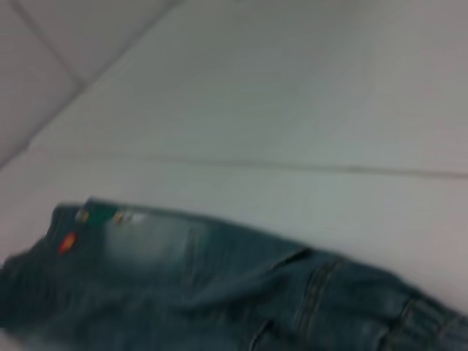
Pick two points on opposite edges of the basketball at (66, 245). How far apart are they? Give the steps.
Real size ≈ 3.0 cm
Edge pixels: (61, 253), (75, 232)
Size in the image = √((75 − 61)² + (253 − 232)²) = 25 px
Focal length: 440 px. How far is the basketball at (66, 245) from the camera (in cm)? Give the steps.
Distance from the camera = focal length × real size ÷ size in the image = 440 × 3.0 ÷ 25 = 52.8 cm
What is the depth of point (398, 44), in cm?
56.6
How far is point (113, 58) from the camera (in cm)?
100.9
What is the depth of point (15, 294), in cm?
51.5
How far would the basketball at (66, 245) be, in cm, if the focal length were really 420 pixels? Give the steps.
Distance from the camera = focal length × real size ÷ size in the image = 420 × 3.0 ÷ 25 = 50.4 cm
